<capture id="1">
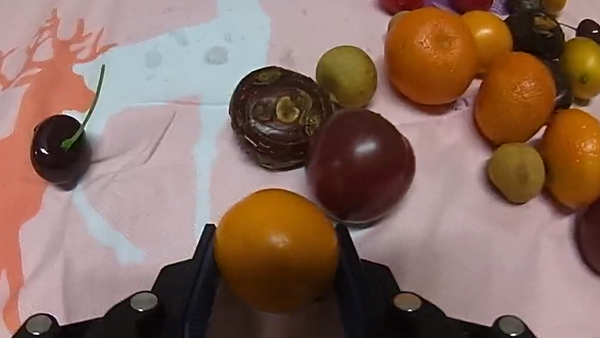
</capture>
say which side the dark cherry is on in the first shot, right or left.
left
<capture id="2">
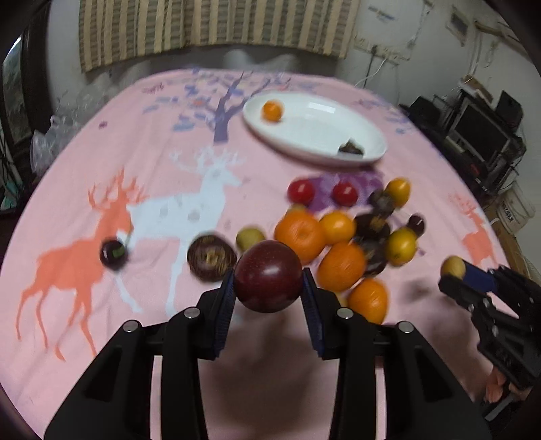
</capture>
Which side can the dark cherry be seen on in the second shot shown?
left
